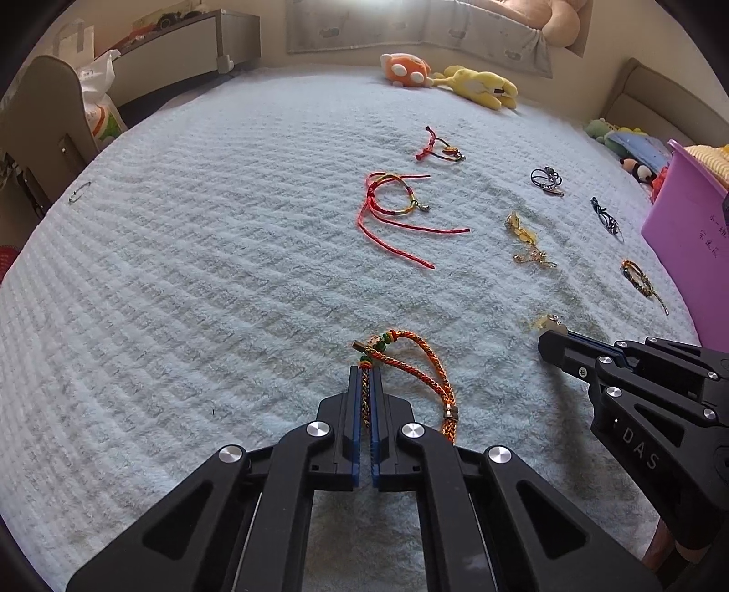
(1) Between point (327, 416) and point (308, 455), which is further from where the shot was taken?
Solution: point (327, 416)
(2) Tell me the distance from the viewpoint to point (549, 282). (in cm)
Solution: 17.5
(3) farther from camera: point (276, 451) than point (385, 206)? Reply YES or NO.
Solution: NO
